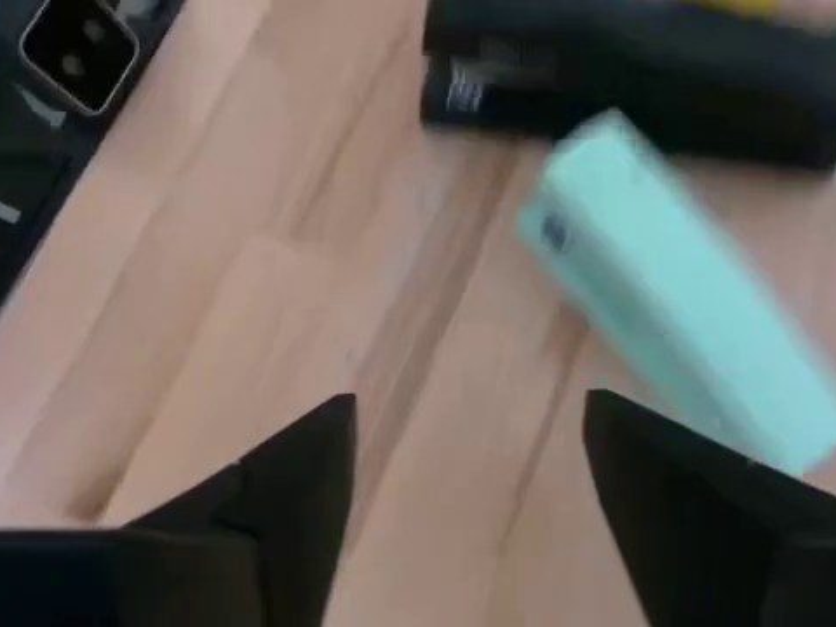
Q1. Distance, please: fingertips to the mint stapler at (694,340). Roughly is fine.
A1. 8 cm.

